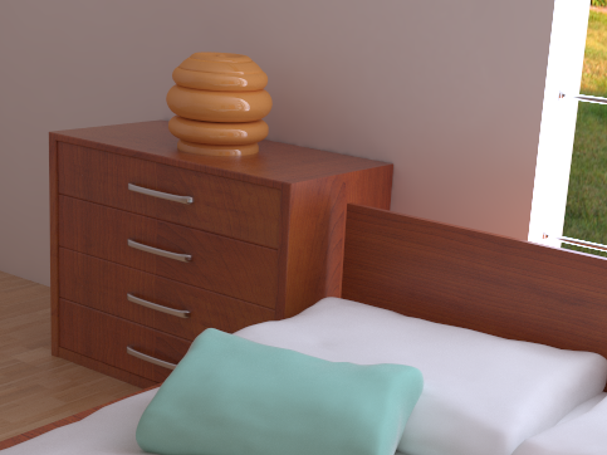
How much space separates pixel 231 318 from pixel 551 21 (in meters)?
1.00

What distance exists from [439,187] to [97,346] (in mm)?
1009

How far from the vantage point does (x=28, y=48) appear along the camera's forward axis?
11.8 ft

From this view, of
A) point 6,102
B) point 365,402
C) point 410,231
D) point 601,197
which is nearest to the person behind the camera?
point 365,402

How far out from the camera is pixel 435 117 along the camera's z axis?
2702 millimetres

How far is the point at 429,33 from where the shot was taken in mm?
2680

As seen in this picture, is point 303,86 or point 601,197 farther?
point 601,197

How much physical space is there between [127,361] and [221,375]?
1.13 m

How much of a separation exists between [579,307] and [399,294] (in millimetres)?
447

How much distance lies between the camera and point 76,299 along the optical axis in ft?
9.88

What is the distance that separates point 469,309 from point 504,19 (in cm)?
67

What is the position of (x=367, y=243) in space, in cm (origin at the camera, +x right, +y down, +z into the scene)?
(15, 4, 257)

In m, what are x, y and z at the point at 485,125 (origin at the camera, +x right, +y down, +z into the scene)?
(0.43, -0.24, 2.62)

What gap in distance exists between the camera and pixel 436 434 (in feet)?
6.09

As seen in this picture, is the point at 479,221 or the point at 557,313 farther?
the point at 479,221

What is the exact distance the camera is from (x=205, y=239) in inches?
105

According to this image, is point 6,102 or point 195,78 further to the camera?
point 6,102

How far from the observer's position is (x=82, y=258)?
297 cm

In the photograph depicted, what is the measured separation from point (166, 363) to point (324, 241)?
1.73 ft

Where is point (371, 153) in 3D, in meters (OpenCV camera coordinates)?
(0.17, -0.19, 2.84)

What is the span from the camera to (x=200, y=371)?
1.86 metres

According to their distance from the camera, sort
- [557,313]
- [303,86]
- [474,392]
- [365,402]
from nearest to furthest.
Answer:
[365,402], [474,392], [557,313], [303,86]

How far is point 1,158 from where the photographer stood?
3.77 m
